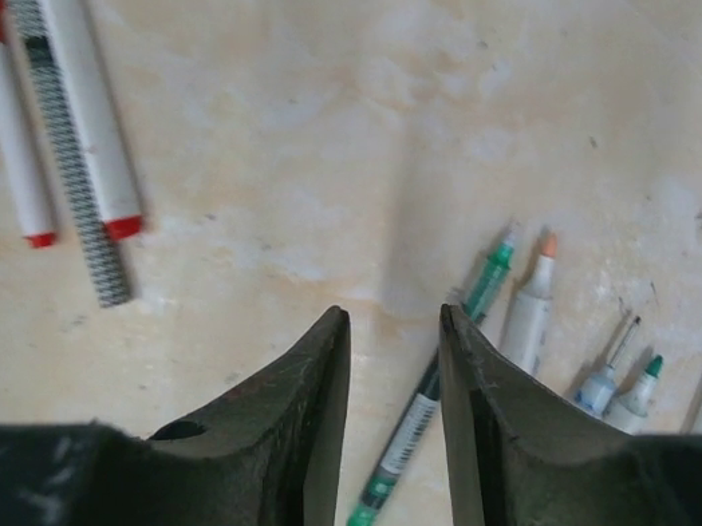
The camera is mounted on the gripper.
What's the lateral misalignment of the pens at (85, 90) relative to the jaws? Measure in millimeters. left: 105
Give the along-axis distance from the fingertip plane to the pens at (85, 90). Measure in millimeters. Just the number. 82
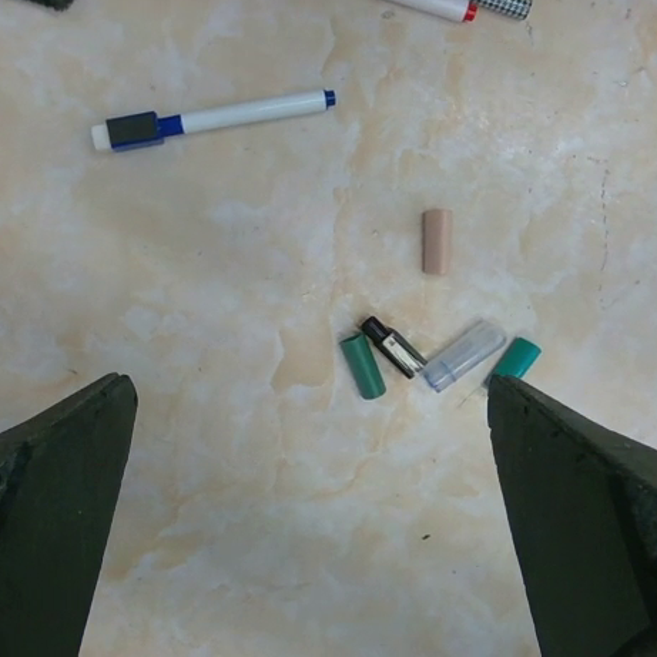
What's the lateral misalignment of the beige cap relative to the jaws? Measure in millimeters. right: 59
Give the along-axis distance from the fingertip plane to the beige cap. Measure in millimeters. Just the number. 131
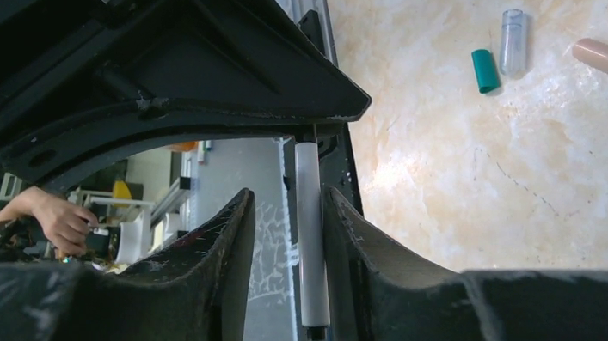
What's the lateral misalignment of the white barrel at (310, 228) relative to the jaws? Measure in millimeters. right: 8
